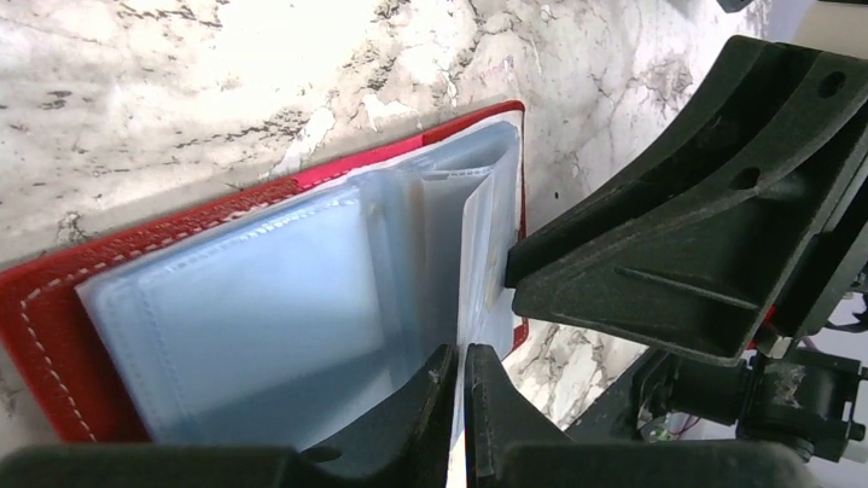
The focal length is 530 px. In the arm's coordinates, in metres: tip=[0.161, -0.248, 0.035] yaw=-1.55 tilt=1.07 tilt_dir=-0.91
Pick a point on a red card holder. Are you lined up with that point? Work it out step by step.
Red card holder: at (31, 306)
Going straight down, the gripper lands at: (386, 331)
Offset right in the image ≈ -0.083 m
Offset up in the image ≈ 0.035 m
Image right, in the arm's axes = (cos(yaw), sin(yaw)) = (cos(-1.55), sin(-1.55)) = (0.021, -1.000)
Image up, in the arm's axes = (-sin(yaw), cos(yaw)) = (1.000, 0.021)
Move = offset right × image right + offset up × image up = -0.083 × (0.021, -1.000) + 0.035 × (1.000, 0.021) = (0.033, 0.084) m
New position = tip + move = (0.161, -0.248) + (0.033, 0.084) = (0.194, -0.164) m
Distance to move = √(0.033² + 0.084²) = 0.090 m
Lined up (within 0.02 m)? 0.090 ≥ 0.02, so no
